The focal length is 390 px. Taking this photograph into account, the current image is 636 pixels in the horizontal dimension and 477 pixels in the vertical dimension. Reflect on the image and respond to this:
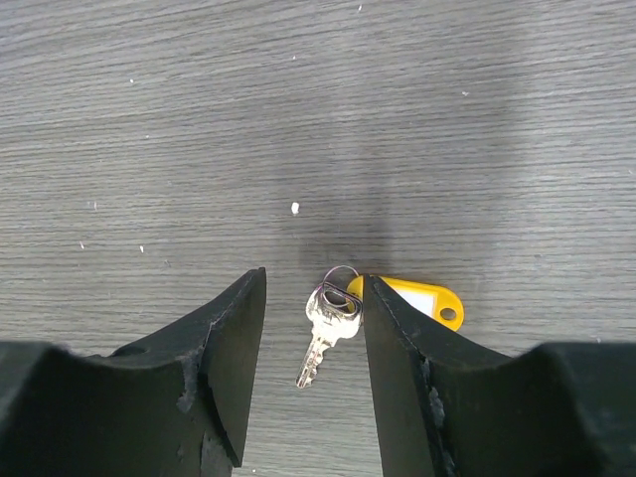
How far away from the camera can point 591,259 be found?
149 mm

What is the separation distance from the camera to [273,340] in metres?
0.18

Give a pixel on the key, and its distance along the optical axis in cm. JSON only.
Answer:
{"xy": [327, 333], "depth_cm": 17.4}

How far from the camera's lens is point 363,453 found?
0.18 metres

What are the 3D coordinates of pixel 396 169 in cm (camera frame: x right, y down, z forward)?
(3.1, -2.8, 15.9)

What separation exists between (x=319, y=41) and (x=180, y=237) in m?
0.11

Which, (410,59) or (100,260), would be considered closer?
(410,59)

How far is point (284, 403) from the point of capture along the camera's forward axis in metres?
0.18

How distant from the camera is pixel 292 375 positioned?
0.18 m

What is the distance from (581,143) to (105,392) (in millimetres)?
167

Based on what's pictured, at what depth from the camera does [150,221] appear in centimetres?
18.6

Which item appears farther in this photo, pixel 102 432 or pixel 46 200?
pixel 46 200

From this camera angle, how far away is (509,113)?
0.485 feet

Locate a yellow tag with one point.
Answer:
[422,301]

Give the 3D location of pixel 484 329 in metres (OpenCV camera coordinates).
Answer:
(0.069, 0.038, 0.161)

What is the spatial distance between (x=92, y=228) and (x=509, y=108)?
0.20 m

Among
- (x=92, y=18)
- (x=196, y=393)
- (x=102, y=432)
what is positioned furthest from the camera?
(x=92, y=18)

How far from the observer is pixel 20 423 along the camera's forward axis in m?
0.03

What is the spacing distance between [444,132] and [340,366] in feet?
0.36
